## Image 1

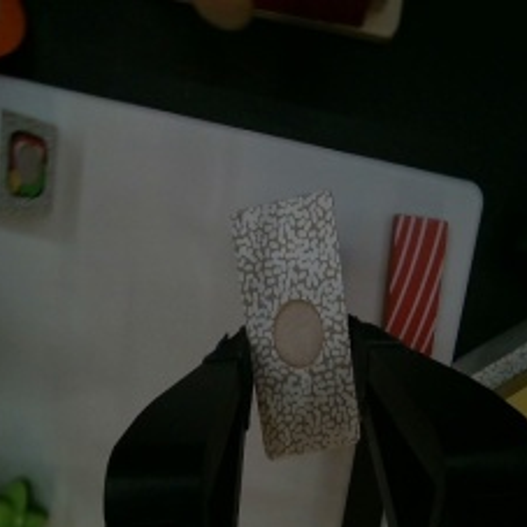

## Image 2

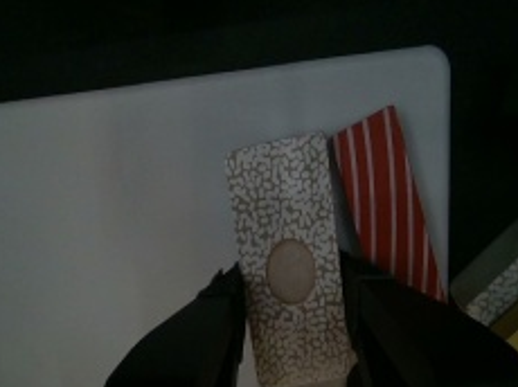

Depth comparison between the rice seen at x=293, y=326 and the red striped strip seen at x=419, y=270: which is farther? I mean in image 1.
The red striped strip
